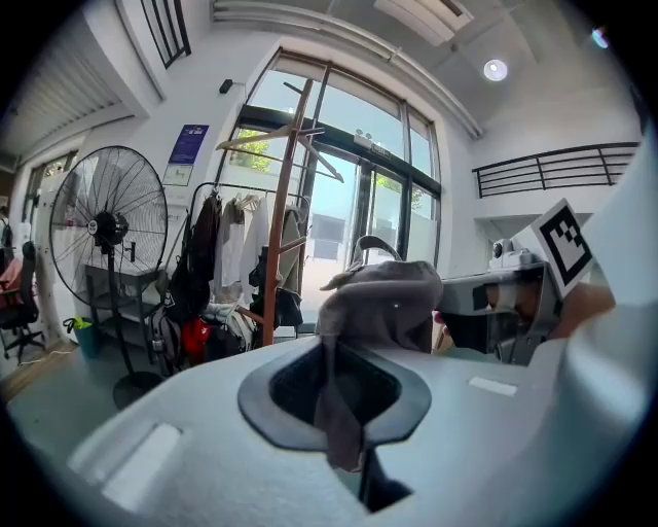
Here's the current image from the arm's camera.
Tell me the distance between the point at (358, 171) and the point at (362, 218). I need it in m.
In the real scene, the point at (358, 171) and the point at (362, 218) are separated by 0.6 m, point to point.
Taking 0.62 m as the threshold, is the point at (285, 238) beyond it from the camera?
yes
Measure the straight-line distance from the point at (307, 332) to the point at (410, 252). I need it in m.
The vector from the point at (307, 332) to the point at (410, 252) has a length of 1.9 m.
Is the point at (223, 244) or the point at (362, 218) the nearer one?
Of the two, the point at (223, 244) and the point at (362, 218), the one nearest the camera is the point at (223, 244).
